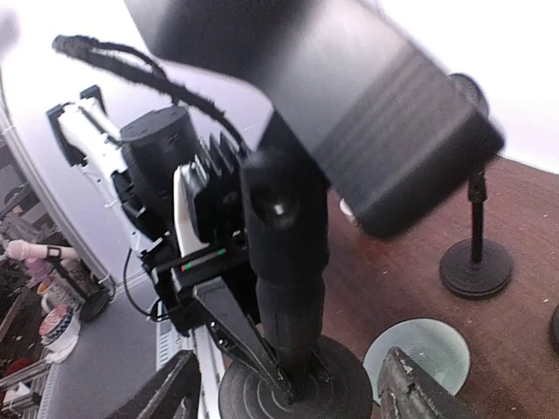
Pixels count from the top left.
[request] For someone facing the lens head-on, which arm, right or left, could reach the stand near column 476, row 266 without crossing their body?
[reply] left
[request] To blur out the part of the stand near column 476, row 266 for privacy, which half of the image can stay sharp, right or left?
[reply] left
